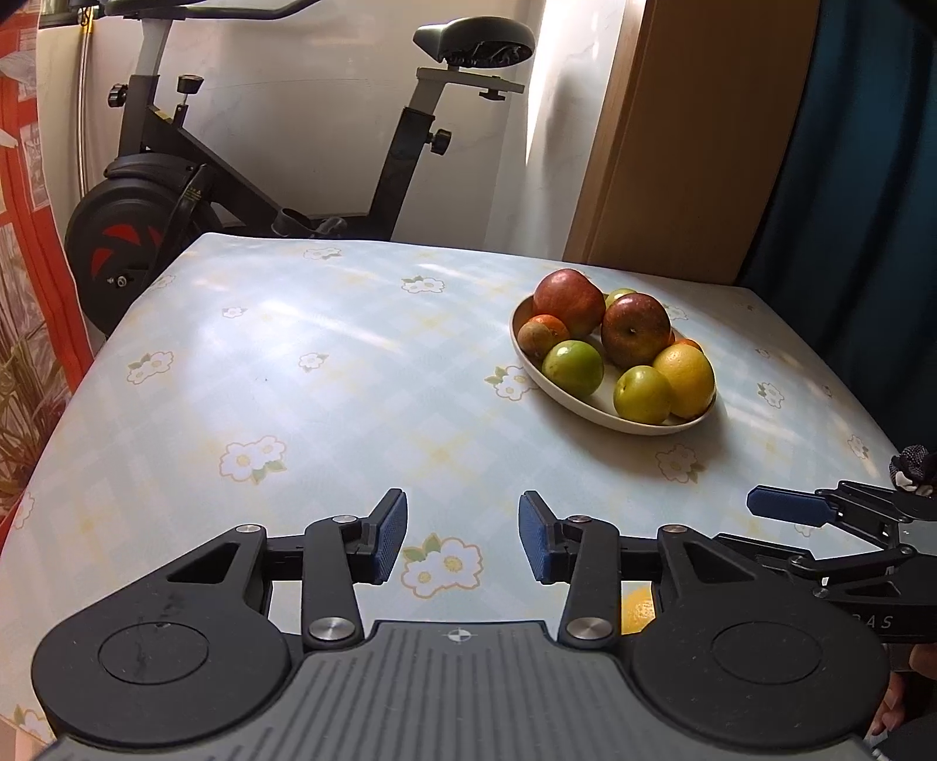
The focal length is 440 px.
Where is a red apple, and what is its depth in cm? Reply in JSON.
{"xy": [564, 294], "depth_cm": 36.5}
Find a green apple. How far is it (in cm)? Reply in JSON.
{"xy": [574, 366], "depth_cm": 30.9}
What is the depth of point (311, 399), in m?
0.303
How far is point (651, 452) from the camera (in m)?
0.314
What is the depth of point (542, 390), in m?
0.322
